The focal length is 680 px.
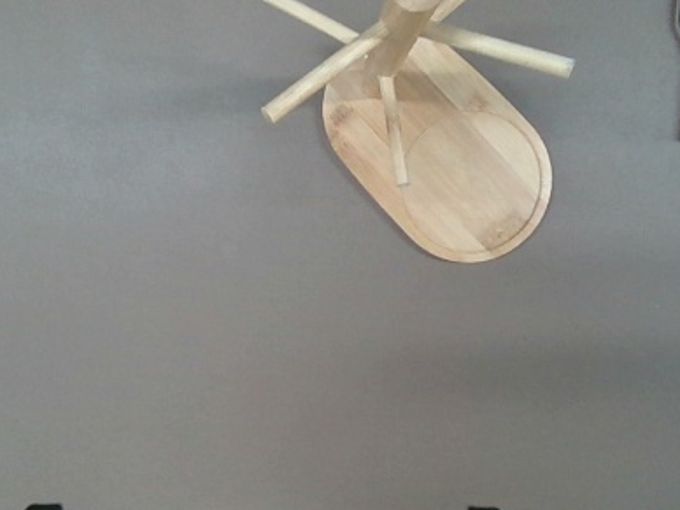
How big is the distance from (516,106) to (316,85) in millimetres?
305

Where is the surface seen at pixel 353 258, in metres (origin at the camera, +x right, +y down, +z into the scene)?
(0.011, 0.004, 0.602)

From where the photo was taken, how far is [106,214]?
594 millimetres

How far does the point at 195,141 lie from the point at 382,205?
172mm

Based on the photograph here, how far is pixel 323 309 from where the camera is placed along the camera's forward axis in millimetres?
605

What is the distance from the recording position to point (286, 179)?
595 mm

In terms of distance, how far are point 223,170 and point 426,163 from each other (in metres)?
0.175

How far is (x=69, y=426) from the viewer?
61.0 cm

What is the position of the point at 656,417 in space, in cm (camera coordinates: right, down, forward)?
(28.6, 14.8, 62.0)

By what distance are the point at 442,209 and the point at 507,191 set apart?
5.7 centimetres

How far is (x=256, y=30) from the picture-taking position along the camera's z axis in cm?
58.3

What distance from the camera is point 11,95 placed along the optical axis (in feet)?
1.911

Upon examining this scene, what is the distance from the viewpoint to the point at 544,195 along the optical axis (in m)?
0.590

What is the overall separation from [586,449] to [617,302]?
13.8cm

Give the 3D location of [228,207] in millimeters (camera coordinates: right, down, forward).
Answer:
(-98, -41, 595)

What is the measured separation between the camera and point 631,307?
0.610 metres

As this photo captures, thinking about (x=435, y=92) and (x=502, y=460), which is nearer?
(x=435, y=92)

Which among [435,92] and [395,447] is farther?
[395,447]

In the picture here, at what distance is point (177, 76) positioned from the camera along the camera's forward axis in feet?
1.918

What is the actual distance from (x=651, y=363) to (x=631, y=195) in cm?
15.2
